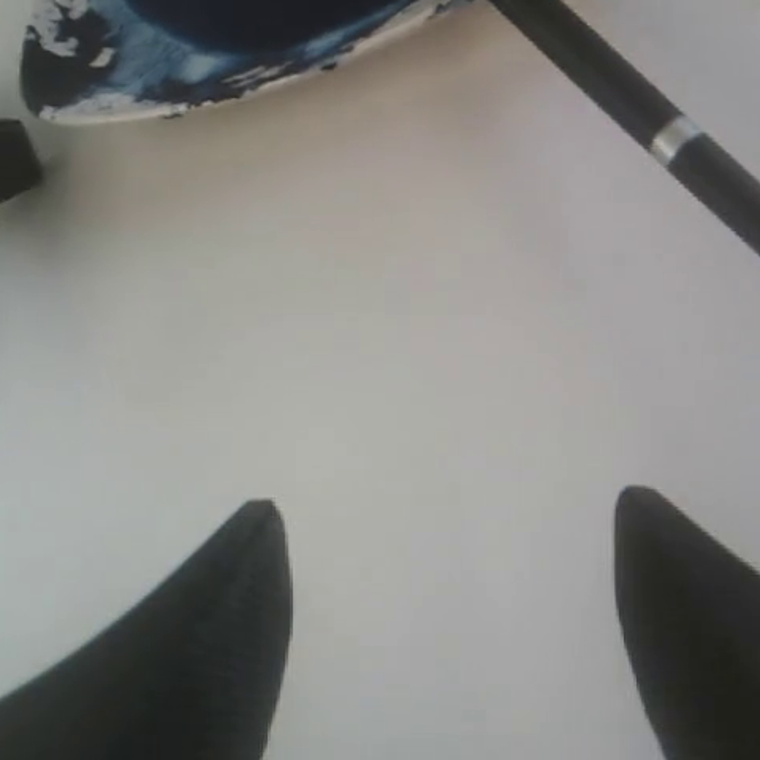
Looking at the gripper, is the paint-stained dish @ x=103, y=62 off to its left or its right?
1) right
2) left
2
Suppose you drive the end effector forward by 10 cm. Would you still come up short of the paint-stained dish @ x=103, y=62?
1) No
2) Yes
2
